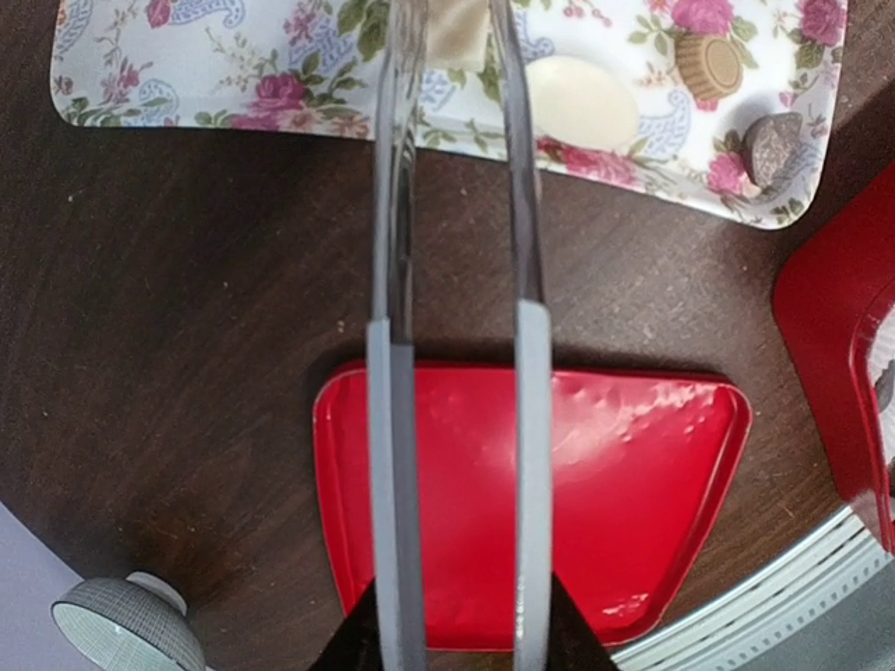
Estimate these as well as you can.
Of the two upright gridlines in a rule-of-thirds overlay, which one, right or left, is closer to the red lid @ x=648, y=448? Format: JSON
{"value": "right"}
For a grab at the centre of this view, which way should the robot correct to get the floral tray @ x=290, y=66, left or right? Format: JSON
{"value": "left"}
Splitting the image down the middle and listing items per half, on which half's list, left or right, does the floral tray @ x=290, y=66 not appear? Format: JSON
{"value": "right"}
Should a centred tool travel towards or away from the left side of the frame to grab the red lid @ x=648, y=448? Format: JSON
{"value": "away from"}
